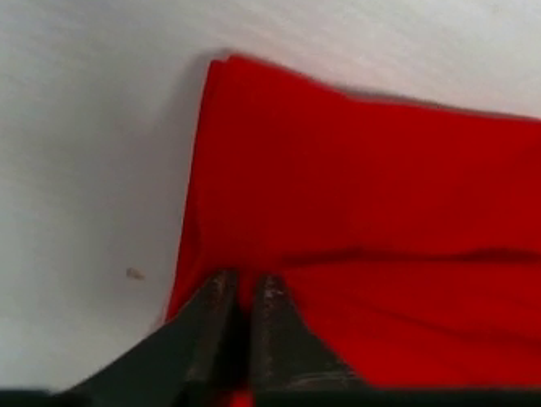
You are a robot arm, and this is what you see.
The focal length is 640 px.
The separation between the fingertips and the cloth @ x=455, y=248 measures 71 mm.
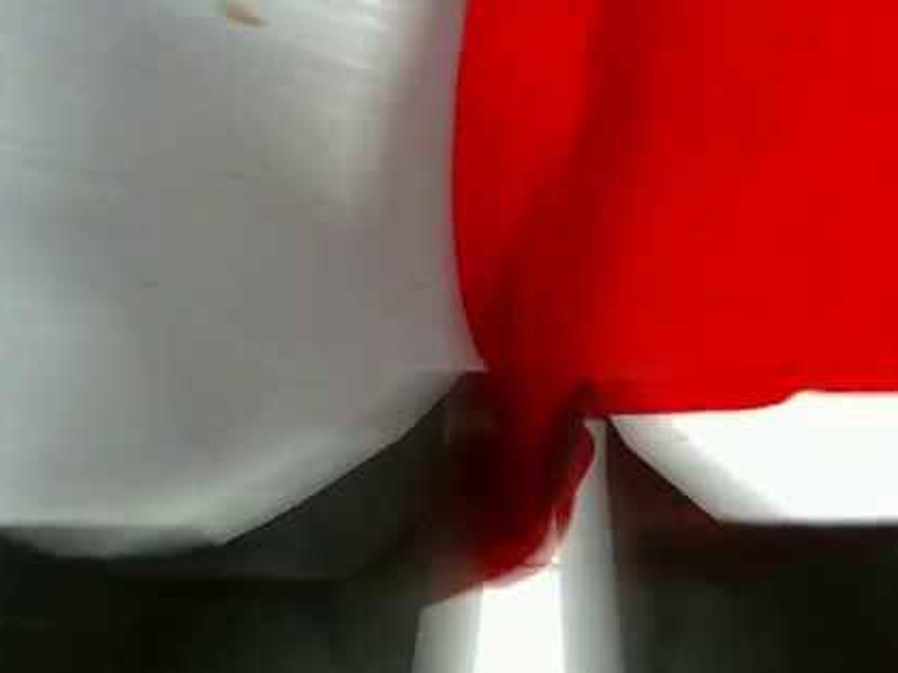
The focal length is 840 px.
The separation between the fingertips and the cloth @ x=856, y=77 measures 93 mm.
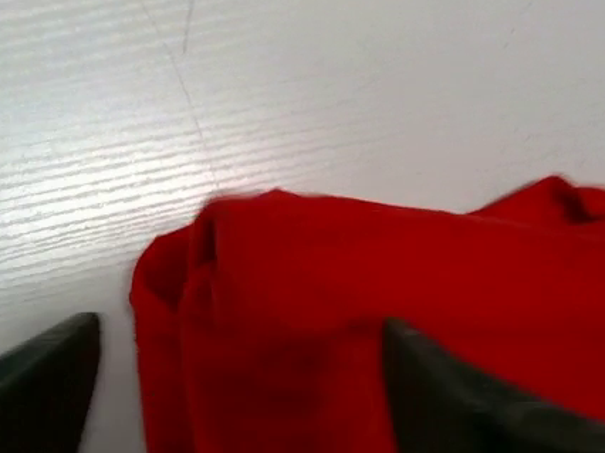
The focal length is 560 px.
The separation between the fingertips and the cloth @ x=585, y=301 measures 156 mm.
